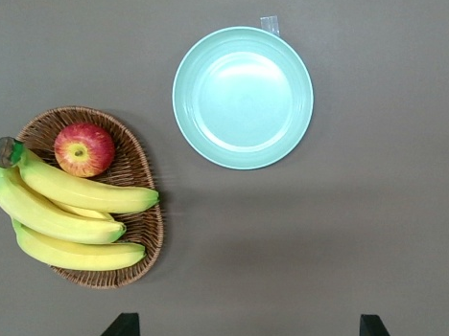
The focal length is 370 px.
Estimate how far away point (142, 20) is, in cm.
52.2
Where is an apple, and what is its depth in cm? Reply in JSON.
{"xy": [84, 149], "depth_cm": 49.5}
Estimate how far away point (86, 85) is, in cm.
54.0
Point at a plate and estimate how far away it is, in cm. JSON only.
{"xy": [243, 84], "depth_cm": 53.3}
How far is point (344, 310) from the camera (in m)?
0.607
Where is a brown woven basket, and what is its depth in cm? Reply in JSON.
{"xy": [129, 168], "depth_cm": 55.3}
